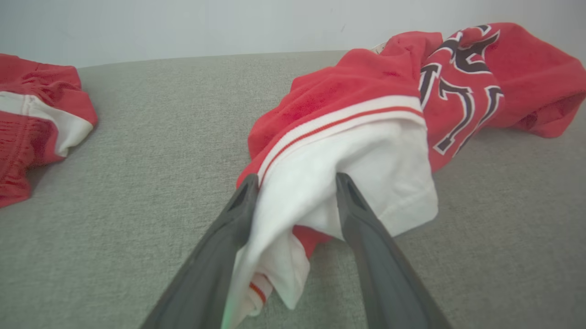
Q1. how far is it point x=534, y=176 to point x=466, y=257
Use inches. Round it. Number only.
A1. 4

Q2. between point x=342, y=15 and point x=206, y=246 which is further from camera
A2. point x=342, y=15

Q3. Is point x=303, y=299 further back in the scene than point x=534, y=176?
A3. no

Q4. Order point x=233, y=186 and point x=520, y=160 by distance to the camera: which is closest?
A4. point x=233, y=186

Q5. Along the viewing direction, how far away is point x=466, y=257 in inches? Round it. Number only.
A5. 5

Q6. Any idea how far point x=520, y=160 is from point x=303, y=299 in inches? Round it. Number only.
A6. 9

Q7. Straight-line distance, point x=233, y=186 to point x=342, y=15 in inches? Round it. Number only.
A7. 21

